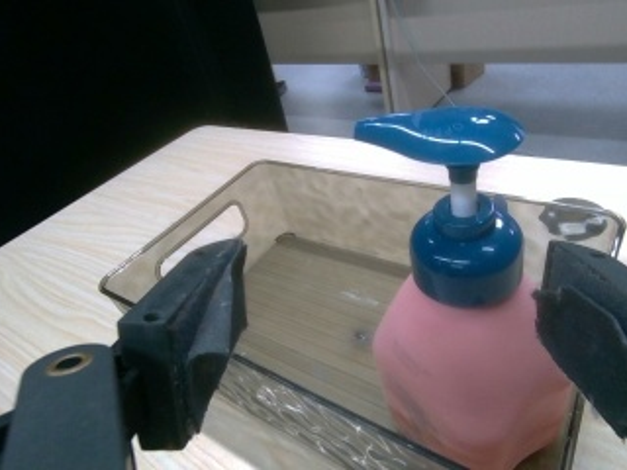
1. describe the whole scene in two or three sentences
A see-through brownish tray sits on a light wood-grain table, with a pink pump bottle with a blue top standing in its right side. Two dark gripper fingers reach in from the left and right edges. Behind the table there's a large black area at upper left and a grey floor.
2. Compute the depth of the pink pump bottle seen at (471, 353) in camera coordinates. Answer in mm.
136mm
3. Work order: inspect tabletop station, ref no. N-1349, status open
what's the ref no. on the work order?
N-1349
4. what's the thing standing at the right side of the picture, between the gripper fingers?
pink pump bottle with blue top
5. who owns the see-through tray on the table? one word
Unknown
